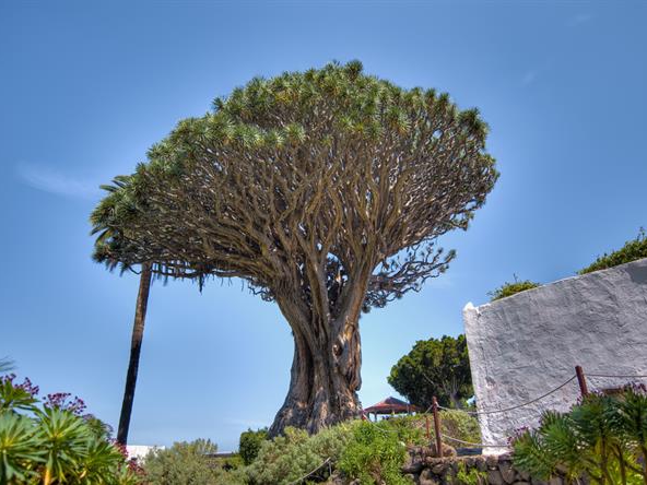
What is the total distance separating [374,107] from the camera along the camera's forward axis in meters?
16.2

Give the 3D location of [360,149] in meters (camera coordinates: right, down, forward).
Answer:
(1.21, -3.09, 16.73)

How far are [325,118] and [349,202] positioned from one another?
316 centimetres

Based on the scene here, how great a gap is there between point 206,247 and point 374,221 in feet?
20.1

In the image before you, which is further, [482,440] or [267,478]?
[267,478]

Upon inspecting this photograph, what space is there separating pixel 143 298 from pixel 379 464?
14034 mm

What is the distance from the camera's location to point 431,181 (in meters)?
19.7

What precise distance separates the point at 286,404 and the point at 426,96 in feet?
40.0

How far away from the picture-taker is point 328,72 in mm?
17357

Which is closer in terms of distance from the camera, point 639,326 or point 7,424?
point 7,424

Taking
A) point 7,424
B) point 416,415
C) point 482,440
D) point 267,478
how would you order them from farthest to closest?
point 416,415
point 267,478
point 482,440
point 7,424

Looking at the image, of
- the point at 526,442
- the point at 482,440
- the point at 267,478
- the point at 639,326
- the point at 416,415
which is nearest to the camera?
the point at 526,442

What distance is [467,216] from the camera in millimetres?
22959

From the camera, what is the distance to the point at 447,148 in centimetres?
1909

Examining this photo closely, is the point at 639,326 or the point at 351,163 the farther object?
the point at 351,163

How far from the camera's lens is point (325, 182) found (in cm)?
1705

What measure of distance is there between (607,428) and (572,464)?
0.55 metres

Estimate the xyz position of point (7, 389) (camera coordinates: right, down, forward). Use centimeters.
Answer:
(-315, 146, 508)

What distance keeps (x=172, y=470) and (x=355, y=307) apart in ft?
29.4

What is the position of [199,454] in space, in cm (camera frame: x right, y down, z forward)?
(-309, 529, 1265)

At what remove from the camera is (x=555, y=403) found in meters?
9.19

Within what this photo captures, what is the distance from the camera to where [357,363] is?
18244 millimetres

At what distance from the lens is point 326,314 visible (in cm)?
1850
